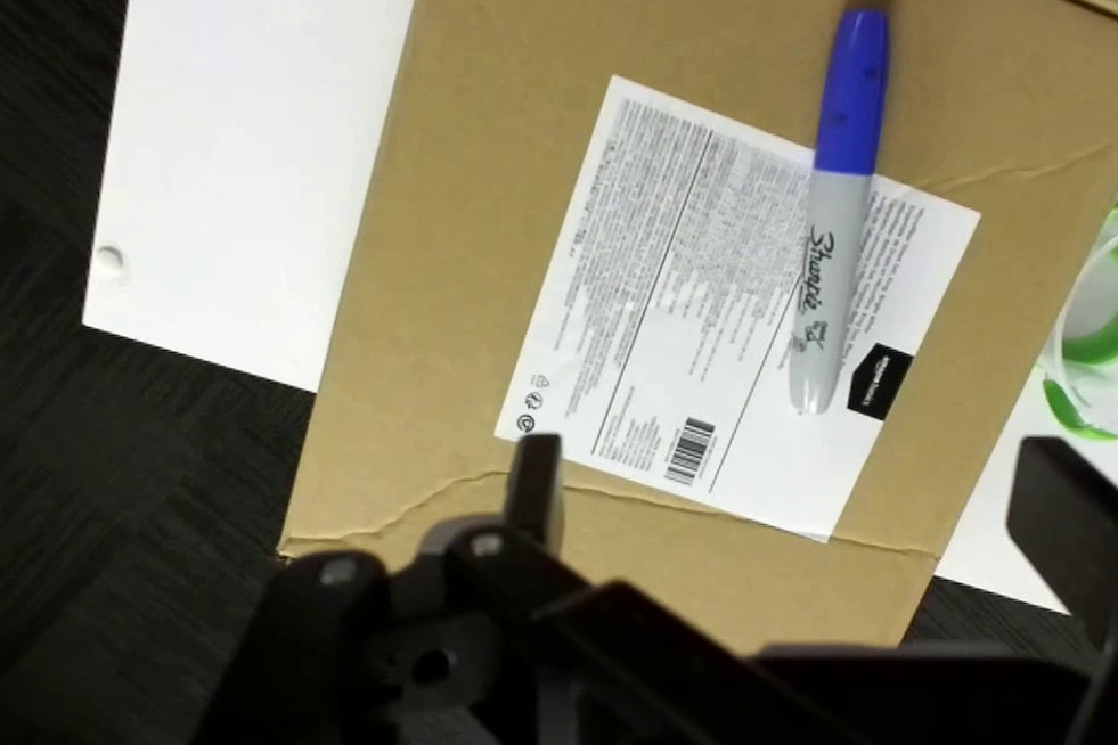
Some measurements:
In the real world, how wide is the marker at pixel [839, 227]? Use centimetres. Something like 1.9 centimetres.
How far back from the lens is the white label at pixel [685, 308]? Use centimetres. It's roughly 30.6 centimetres from the lens.
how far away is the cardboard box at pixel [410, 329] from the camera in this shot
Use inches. Somewhere near 12.0 inches.
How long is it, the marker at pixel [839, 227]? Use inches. It's 5.3 inches long.
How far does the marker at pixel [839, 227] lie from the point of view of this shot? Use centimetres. Depth: 28.0 centimetres.
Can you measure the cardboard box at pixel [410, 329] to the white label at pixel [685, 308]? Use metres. roughly 0.100 metres
